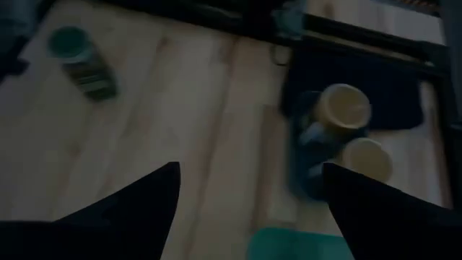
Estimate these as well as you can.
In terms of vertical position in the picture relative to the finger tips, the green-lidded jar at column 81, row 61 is further up.
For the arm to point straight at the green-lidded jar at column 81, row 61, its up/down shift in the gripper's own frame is 3.5 centimeters up.
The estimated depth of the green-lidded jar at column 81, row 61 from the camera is 27.5 centimeters.
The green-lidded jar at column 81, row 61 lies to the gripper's left.
